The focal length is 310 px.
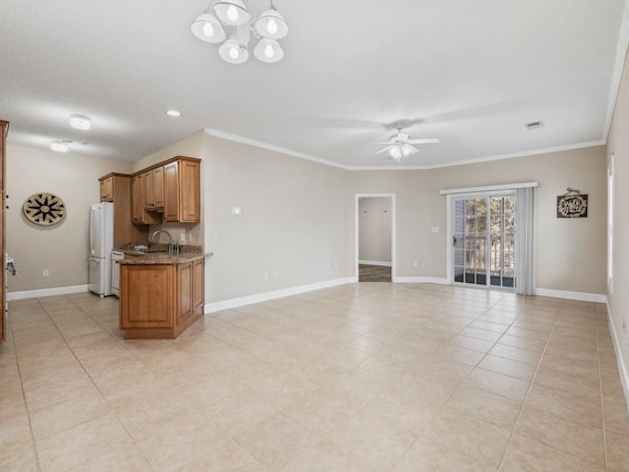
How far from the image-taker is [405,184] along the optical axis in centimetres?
730

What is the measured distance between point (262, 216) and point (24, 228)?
4.41 metres

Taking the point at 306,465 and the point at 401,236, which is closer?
the point at 306,465

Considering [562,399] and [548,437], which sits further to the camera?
[562,399]

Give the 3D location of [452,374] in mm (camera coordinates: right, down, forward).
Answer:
(1197, 1199, 2689)

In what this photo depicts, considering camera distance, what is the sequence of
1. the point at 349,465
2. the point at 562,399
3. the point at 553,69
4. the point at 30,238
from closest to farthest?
the point at 349,465 < the point at 562,399 < the point at 553,69 < the point at 30,238

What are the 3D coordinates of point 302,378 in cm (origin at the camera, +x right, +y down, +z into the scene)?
(-10, 121, 261)

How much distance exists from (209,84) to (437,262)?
593 cm

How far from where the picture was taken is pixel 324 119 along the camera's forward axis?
4271 mm

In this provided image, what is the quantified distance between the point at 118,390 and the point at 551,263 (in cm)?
676

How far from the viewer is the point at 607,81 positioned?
316cm

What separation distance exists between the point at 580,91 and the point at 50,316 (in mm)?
7370

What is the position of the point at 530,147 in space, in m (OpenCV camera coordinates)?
(3.91, -1.61, 5.65)

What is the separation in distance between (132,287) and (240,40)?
289cm

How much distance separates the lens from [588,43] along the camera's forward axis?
255 cm

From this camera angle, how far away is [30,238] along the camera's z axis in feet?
18.6

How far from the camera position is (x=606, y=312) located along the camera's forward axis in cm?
464

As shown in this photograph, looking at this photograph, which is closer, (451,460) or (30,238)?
(451,460)

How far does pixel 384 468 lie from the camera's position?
1627 millimetres

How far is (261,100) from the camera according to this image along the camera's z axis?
11.8ft

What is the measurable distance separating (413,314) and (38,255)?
6.79 m

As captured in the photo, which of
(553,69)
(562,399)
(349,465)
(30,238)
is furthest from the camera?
(30,238)

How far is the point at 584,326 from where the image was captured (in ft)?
13.0
